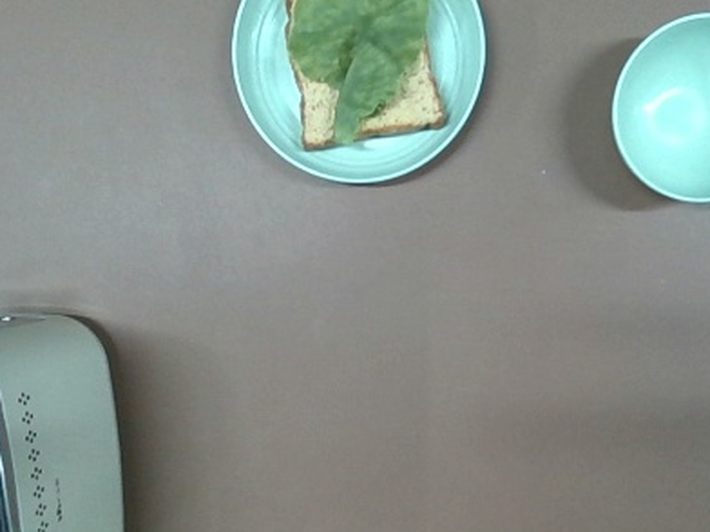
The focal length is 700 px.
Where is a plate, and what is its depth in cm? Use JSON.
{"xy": [261, 67], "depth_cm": 56.4}
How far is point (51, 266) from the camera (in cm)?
60.8
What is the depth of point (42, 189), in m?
0.597
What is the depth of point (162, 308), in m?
0.610
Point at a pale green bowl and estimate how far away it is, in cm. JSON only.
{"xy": [709, 91], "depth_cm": 55.4}
